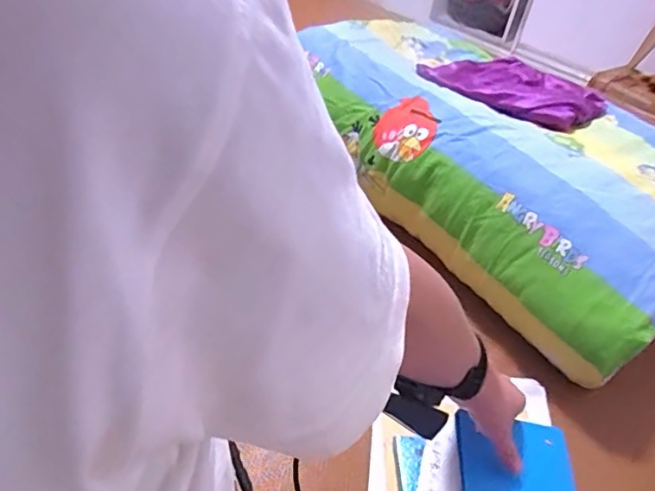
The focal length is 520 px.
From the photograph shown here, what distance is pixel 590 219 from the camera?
704 millimetres

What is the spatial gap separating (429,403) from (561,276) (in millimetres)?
318

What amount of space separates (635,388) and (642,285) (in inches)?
6.58

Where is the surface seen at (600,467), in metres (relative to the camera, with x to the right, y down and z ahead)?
(0.326, 0.265, 0.634)

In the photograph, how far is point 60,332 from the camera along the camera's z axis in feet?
0.38

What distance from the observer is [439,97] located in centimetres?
89.8

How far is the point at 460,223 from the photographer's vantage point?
2.539ft

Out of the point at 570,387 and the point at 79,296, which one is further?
the point at 570,387

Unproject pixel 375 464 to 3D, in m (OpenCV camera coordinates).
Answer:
(0.055, 0.251, 0.602)

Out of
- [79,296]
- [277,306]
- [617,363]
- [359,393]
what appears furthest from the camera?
[617,363]

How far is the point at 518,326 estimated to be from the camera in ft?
2.41

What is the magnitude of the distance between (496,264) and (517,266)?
0.03m

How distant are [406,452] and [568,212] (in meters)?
0.38

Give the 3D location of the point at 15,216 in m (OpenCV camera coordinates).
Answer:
(-0.061, -0.006, 0.102)

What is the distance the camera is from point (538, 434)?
24.46 inches

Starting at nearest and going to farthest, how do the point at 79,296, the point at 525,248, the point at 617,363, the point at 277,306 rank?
the point at 79,296 → the point at 277,306 → the point at 617,363 → the point at 525,248

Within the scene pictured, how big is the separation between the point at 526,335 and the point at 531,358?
0.03m

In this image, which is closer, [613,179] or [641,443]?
[641,443]

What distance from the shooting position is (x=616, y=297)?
25.44 inches

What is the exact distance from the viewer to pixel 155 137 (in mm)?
113

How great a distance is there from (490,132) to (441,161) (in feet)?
0.33

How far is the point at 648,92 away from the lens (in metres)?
1.89

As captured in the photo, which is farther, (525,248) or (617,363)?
(525,248)
